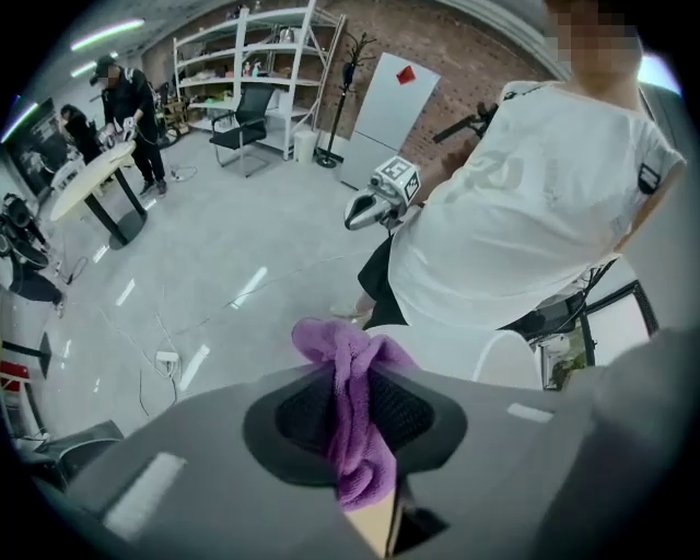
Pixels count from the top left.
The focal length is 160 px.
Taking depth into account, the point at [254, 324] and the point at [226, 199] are 1.3 m apart.
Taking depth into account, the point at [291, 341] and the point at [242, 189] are 1.6 m apart.
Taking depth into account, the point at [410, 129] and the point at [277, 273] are 1.7 m apart.
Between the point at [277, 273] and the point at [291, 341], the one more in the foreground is the point at [291, 341].
